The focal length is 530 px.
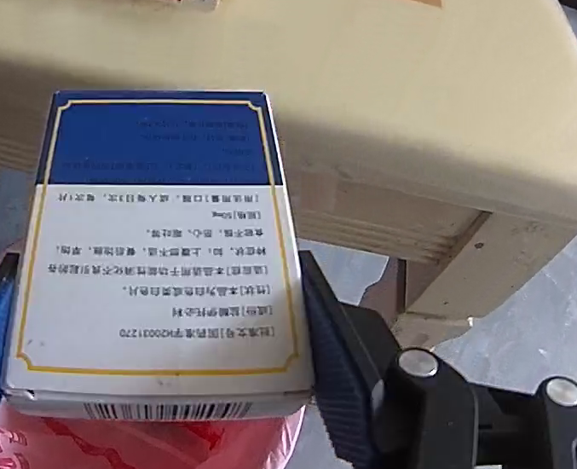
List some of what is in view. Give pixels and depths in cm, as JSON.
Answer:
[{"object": "desk", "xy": [333, 66], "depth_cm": 24.0}]

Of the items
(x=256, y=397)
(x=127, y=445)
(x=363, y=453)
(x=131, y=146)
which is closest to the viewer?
(x=363, y=453)

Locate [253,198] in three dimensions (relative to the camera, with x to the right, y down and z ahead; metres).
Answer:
(-0.008, -0.008, 0.120)

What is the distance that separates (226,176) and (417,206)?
180 mm

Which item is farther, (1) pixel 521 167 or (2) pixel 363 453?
(1) pixel 521 167

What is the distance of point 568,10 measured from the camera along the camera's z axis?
1.301 meters

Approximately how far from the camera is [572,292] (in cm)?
78.6

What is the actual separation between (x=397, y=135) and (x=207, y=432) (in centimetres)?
43.6

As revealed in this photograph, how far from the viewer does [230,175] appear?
0.402ft

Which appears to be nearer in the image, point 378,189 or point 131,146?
point 131,146

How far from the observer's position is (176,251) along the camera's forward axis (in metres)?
0.109

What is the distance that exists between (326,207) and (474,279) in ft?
0.386

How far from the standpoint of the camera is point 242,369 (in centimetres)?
9.8

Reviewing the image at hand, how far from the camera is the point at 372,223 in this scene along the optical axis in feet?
0.985

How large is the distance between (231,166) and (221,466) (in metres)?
0.365

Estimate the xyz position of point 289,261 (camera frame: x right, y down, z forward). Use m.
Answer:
(0.000, 0.006, 0.113)

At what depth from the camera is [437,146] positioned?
0.749ft

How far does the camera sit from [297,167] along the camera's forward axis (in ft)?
0.768
